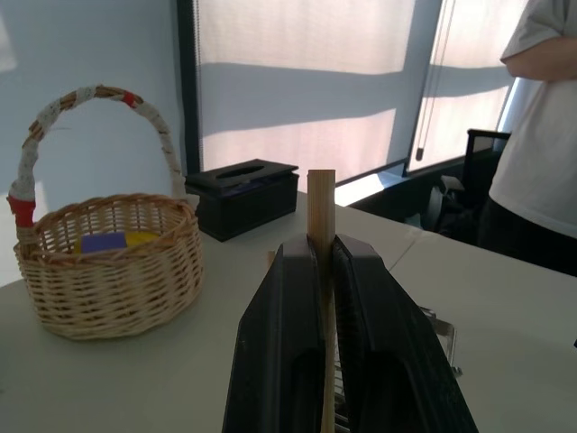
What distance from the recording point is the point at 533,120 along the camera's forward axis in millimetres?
838

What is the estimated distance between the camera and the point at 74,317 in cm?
37.3

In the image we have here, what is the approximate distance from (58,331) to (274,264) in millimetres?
408

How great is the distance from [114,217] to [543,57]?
918 mm

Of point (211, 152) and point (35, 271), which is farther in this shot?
point (211, 152)

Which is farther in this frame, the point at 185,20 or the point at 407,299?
the point at 185,20

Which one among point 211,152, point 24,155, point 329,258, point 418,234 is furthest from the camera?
point 211,152

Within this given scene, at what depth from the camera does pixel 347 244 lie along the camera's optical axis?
0.294ft

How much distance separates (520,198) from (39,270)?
954 millimetres

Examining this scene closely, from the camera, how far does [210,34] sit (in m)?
0.86

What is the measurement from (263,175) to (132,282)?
349mm

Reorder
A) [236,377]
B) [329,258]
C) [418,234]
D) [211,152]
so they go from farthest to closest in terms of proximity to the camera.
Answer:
1. [211,152]
2. [418,234]
3. [329,258]
4. [236,377]

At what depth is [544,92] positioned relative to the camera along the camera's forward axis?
81.6 centimetres

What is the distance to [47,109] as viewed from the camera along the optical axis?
35.1 cm

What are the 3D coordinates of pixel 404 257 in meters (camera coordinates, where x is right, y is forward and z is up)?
(0.196, 0.607, -0.066)

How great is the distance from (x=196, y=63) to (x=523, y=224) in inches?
34.22

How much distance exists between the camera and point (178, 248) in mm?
404

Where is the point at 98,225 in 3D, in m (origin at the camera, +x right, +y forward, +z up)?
(-0.269, 0.504, -0.009)

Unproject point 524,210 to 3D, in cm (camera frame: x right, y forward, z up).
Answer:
(56.1, 84.7, 1.9)

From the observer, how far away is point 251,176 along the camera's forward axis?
650 mm

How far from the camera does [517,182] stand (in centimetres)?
86.1

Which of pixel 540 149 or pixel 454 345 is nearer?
pixel 454 345
